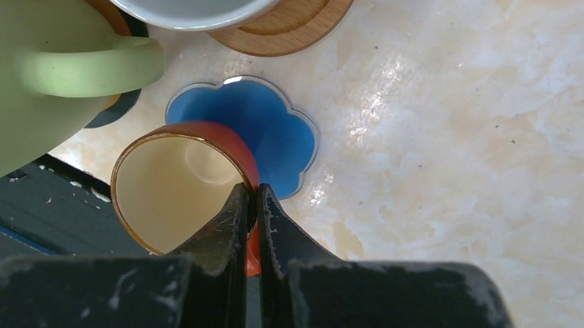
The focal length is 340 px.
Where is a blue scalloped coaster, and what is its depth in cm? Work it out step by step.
Pixel: (242, 102)
Edges: (191, 84), (310, 164)
Size in the image = √((310 − 191)² + (164 − 84)²) = 143 px
Real size ≈ 8.0 cm
Depth = focal length × real size ÷ size in the image = 340 × 8.0 ÷ 143 = 19.0 cm
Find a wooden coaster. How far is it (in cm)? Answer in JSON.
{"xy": [305, 16], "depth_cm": 16.1}
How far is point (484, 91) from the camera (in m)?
0.17
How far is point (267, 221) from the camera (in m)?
0.10
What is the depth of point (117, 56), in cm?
9.9
